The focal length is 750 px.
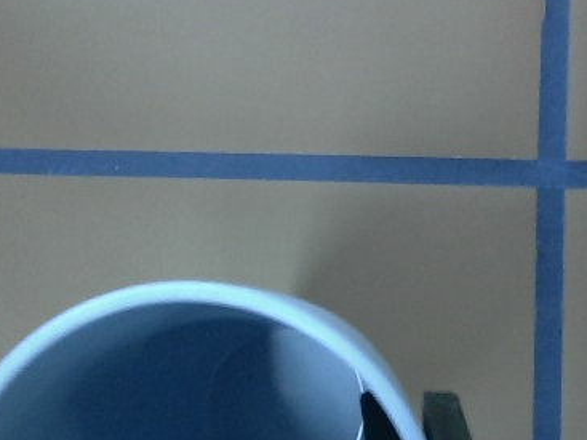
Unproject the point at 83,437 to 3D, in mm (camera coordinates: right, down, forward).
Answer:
(-47, 49, 170)

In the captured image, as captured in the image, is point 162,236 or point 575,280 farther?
point 162,236

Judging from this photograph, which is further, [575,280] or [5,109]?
[5,109]

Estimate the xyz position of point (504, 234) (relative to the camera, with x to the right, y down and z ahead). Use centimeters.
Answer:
(7.4, 0.5, 25.8)

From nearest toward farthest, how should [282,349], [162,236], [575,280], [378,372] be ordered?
[378,372]
[282,349]
[575,280]
[162,236]

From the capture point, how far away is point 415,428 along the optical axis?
0.12 metres

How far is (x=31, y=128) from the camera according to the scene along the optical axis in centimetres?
29.4

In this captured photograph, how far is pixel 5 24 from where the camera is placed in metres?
0.30

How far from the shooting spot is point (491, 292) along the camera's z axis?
0.26 metres

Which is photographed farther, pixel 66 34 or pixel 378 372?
pixel 66 34

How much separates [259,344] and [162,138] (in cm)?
10.1

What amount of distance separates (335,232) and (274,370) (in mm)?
68

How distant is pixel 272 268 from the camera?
0.896 ft

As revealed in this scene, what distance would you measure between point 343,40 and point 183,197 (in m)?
0.08

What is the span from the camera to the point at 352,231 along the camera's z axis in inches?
10.57

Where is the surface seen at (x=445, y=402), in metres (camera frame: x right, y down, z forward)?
(0.032, 0.038, 0.153)

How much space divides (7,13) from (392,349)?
19.3 centimetres

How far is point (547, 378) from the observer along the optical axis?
252mm

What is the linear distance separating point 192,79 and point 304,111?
44 millimetres

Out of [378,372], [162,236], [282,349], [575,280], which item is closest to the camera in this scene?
[378,372]

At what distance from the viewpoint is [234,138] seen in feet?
0.92

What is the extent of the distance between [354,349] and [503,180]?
14.7cm

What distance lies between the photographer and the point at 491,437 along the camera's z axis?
0.25m
